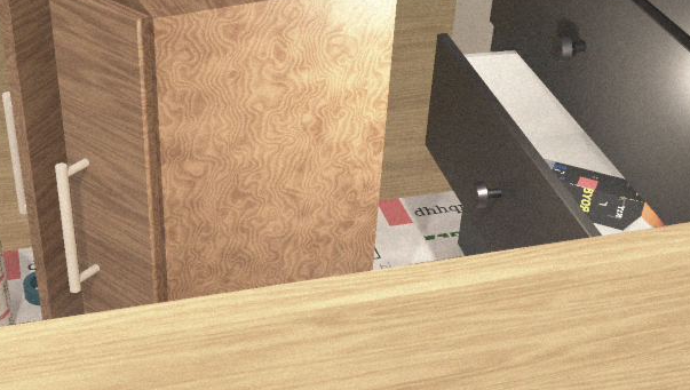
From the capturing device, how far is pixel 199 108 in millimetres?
931

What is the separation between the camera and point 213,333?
450 millimetres

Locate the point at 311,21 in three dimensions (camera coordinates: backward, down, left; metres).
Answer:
(-0.937, -0.155, 0.030)

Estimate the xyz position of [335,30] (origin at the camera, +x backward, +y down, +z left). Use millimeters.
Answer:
(-955, -150, 8)

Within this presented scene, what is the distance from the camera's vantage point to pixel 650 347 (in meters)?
0.545

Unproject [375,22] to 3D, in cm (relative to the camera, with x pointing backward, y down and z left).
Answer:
(-97.1, -15.9, -2.8)

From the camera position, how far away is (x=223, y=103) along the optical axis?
94.1cm

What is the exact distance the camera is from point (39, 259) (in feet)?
3.754

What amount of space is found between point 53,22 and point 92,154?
5.13 inches

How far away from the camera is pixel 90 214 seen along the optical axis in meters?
1.033

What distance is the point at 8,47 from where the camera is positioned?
0.999m

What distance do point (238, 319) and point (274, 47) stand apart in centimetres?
51.6

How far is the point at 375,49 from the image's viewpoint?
3.240 ft

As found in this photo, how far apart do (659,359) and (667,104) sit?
38.3 cm

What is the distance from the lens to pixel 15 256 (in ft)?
4.437
